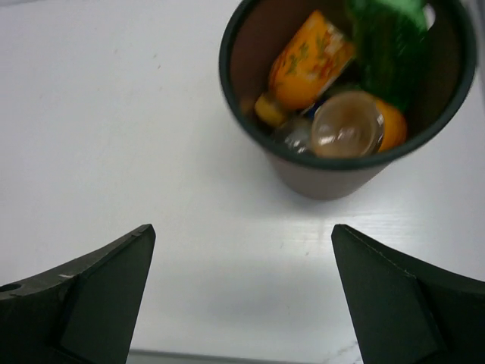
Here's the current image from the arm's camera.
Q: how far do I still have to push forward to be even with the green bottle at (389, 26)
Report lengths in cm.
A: 20.4 cm.
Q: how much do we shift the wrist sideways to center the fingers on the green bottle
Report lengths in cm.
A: Right: 13.5 cm.
